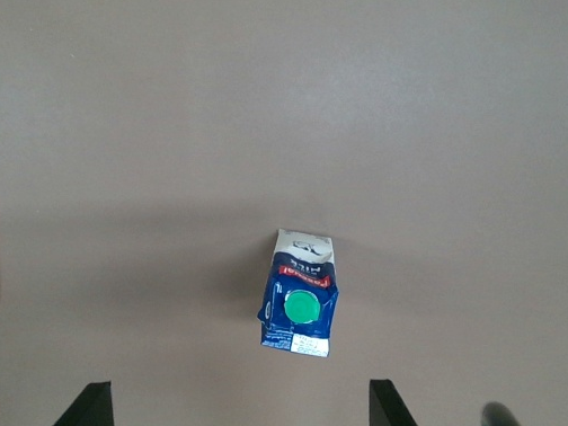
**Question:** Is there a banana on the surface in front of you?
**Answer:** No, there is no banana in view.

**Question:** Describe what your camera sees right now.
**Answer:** A small blue and white carton with a green cap sits on a plain greyish-beige surface, with dark gripper parts visible along the bottom edge.

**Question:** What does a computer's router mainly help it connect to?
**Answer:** A network or the internet

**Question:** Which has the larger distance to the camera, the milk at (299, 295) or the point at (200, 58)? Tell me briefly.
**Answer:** Farther: the point at (200, 58)

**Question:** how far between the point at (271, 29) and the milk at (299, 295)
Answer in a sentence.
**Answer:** It comes to 355 millimetres.

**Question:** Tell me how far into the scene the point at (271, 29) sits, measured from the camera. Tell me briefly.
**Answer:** Around 576 millimetres.

